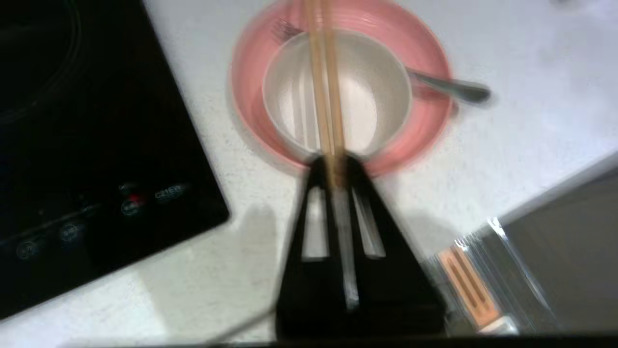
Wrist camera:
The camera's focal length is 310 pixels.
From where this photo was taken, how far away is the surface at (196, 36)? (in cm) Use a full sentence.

From the viewpoint of this photo, the surface at (196, 36) is 31.9 centimetres away.

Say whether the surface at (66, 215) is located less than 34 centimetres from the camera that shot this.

yep

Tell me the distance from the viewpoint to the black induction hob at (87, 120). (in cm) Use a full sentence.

The black induction hob at (87, 120) is at a depth of 27.9 centimetres.

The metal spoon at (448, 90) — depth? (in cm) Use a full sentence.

Measured from the camera, the metal spoon at (448, 90) is 26.9 centimetres away.

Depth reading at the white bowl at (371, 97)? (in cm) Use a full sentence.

Relative to the camera, the white bowl at (371, 97) sits at a depth of 28.8 centimetres.

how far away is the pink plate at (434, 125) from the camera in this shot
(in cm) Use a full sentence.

From the lens, the pink plate at (434, 125) is about 26.8 centimetres away.

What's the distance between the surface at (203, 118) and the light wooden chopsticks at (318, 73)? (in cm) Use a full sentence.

The surface at (203, 118) and the light wooden chopsticks at (318, 73) are 11.2 centimetres apart.

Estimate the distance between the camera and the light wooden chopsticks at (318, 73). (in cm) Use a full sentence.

The camera depth at the light wooden chopsticks at (318, 73) is 27.6 centimetres.

